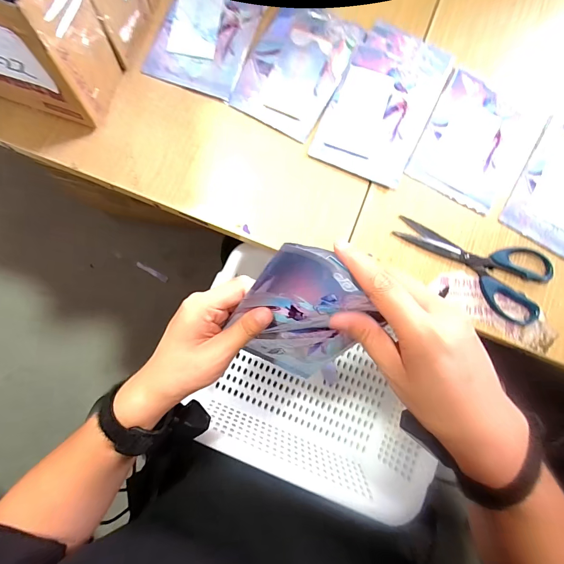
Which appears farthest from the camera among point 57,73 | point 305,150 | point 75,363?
point 75,363

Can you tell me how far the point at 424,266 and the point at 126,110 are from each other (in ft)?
1.384

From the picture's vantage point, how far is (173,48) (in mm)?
430

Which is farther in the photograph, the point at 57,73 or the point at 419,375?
the point at 57,73

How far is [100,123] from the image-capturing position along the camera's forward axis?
0.406m

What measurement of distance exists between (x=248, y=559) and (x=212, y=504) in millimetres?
94

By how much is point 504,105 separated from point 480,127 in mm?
54

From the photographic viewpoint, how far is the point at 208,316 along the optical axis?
0.281 metres

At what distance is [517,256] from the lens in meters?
0.415

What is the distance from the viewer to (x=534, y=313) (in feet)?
1.309

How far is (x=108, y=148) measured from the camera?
0.406m

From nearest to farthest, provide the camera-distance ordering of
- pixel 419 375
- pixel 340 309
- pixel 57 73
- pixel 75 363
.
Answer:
pixel 419 375, pixel 340 309, pixel 57 73, pixel 75 363

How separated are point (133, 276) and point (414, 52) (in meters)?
1.051

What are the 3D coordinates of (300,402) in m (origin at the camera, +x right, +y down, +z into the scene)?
(0.030, 0.189, 0.516)

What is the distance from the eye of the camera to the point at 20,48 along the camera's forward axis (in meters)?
0.306

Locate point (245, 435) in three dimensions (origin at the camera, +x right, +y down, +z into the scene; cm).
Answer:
(-4.9, 20.4, 43.5)

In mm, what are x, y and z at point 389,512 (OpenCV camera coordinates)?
(130, 278, 396)

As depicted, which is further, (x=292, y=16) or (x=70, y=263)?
(x=70, y=263)

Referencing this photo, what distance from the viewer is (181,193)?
1.330ft

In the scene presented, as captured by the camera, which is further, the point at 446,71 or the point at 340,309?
the point at 446,71

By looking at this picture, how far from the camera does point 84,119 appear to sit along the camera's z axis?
38.7 centimetres

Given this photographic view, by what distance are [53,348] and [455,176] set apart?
121.9 cm

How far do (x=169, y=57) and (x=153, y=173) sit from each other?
0.162 meters
